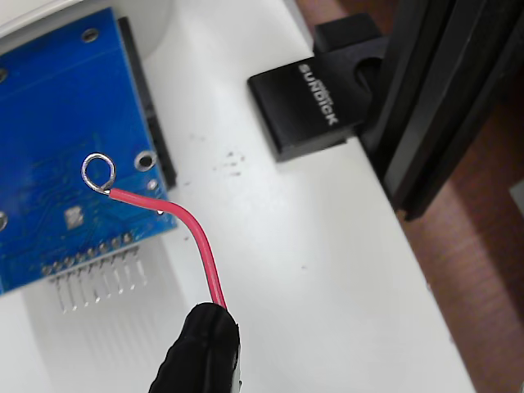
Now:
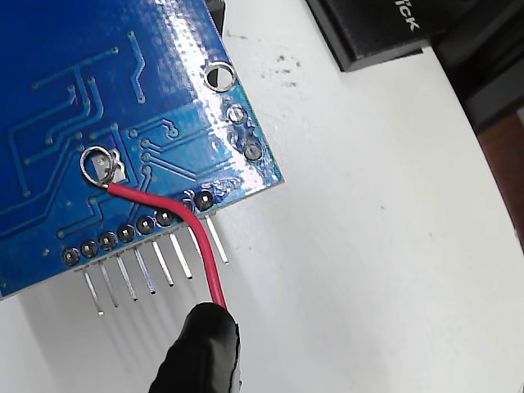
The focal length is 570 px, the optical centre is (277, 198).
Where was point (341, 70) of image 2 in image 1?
[277, 162]
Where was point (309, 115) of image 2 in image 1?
[248, 197]
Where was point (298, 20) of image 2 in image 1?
[245, 123]
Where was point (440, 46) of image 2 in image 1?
[362, 136]
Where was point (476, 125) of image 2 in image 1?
[391, 196]
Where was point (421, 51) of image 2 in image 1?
[345, 142]
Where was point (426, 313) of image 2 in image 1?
[341, 351]
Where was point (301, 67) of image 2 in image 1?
[245, 161]
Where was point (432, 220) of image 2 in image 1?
[349, 277]
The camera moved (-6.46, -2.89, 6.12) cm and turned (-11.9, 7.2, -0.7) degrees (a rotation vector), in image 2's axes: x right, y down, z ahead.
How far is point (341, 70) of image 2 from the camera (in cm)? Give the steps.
In image 1: (277, 162)
Lens distortion: small
Without the rotation = (277, 162) rotated by (11.9, -7.2, 0.7) degrees = (205, 38)
Shift in x = 205 − 341 = -136 px
Pixels from centre = 205 − 277 = -72 px
Depth = (focal length × move right − pixels from centre × move ahead) / shift = (570 × (-6.46) − (-72) × 6.12) / (-136) = (-3682.2 − (-440.64)) / (-136) = -3241.56 / (-136) = 23.8 cm
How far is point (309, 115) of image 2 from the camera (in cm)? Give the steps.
In image 1: (248, 197)
Lens distortion: small
Without the rotation = (248, 197) rotated by (11.9, -7.2, 0.7) degrees = (174, 75)
Shift in x = 174 − 309 = -135 px
Pixels from centre = 174 − 277 = -103 px
Depth = (focal length × move right − pixels from centre × move ahead) / shift = (570 × (-6.46) − (-103) × 6.12) / (-135) = (-3682.2 − (-630.36)) / (-135) = -3051.84 / (-135) = 22.6 cm
